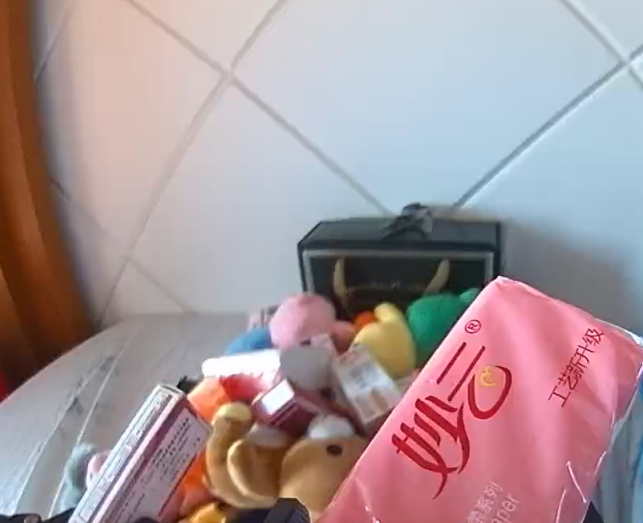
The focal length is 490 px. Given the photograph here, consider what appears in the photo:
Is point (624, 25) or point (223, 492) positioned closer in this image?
point (223, 492)

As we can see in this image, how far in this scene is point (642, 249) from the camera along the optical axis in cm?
68.3

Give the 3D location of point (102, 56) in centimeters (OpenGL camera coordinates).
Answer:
(-44.9, 42.2, -86.2)

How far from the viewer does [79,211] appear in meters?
1.011

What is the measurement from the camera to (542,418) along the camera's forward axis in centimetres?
9.2

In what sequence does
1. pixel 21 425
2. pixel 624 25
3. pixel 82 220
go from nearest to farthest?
pixel 624 25, pixel 21 425, pixel 82 220

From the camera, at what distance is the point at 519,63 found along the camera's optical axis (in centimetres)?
65.8

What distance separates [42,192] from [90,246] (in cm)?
17.4

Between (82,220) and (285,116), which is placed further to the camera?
(82,220)

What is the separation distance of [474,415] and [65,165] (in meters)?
1.101

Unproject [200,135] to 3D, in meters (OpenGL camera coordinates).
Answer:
(-0.224, 0.232, -0.862)

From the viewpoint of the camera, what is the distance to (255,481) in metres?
0.400

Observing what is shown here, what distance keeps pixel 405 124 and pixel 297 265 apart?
0.317 metres

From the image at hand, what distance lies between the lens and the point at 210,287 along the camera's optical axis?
0.979 m

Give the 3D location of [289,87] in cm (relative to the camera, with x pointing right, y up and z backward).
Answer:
(-6.2, 28.8, -78.4)

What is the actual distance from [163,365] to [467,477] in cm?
83.6

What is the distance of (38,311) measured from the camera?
3.312 ft

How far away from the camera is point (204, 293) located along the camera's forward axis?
0.992 m

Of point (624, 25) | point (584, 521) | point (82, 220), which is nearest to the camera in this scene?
point (584, 521)

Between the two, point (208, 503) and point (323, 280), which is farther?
point (323, 280)

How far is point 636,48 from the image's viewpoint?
22.94 inches

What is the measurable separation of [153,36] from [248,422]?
28.86 inches

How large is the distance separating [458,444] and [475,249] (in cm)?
59.5
